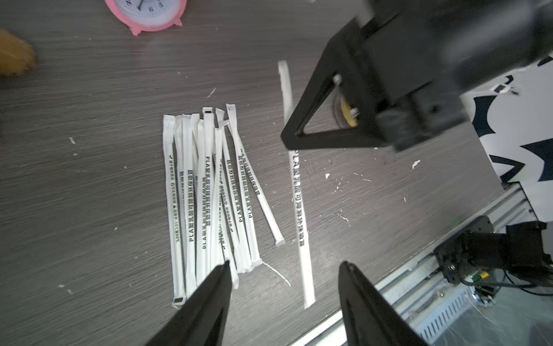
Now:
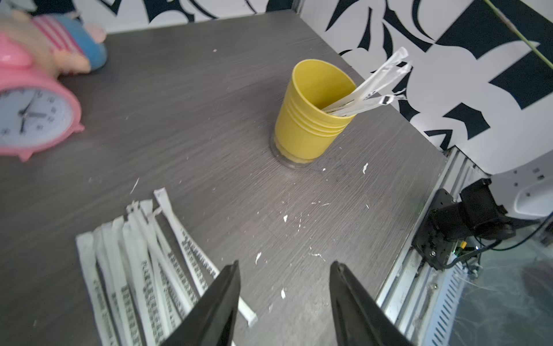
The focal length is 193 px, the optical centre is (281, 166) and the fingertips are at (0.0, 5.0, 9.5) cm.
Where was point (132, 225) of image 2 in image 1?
[206, 124]
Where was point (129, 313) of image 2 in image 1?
[189, 192]
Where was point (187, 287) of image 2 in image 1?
[235, 193]
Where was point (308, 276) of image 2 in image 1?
[331, 232]
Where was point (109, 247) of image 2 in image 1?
[185, 134]
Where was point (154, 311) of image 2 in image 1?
[207, 198]
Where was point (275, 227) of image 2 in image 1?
[316, 179]
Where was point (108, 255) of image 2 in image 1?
[183, 140]
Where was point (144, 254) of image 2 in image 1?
[209, 152]
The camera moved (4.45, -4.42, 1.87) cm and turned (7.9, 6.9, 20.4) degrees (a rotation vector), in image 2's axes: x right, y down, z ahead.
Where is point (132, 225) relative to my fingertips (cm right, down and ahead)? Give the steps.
Same point in image 1: (206, 124)
Lens distortion: small, but non-square pixels can throw off triangulation
Depth by eye ≈ 25.6 cm
Right of the camera ≈ -19.9 cm
Down from the camera ≈ 7.4 cm
Offset = (right, down, depth) - fingertips = (-19.9, 7.4, 25.6) - (0.0, 5.0, 9.5) = (-19.9, 2.4, 16.1) cm
If I closed now, would that point be between the fingertips? no
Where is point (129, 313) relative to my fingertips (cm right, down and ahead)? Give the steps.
Same point in image 1: (189, 192)
Lens distortion: small, but non-square pixels can throw off triangulation
Depth by eye ≈ 22.1 cm
Right of the camera ≈ -17.5 cm
Down from the camera ≈ 15.9 cm
Offset = (right, down, depth) - fingertips = (-17.5, 15.9, 22.1) - (0.0, 5.0, 9.5) = (-17.5, 10.9, 12.6) cm
If I closed now, would that point be between the fingertips? no
